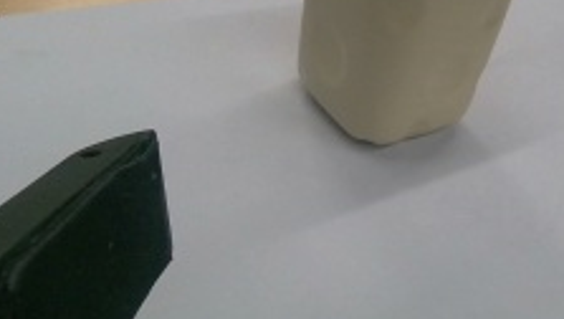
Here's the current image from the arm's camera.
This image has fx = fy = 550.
By my estimate, the point at (173, 191) is 254 mm from the camera.
From the camera's viewpoint, the farther of the point at (94, 112) and the point at (352, 21) is the point at (94, 112).
The distance from the point at (173, 191) to the point at (552, 206) is 185 mm.
In this image, the depth of the point at (115, 305) is roughly 83 mm.
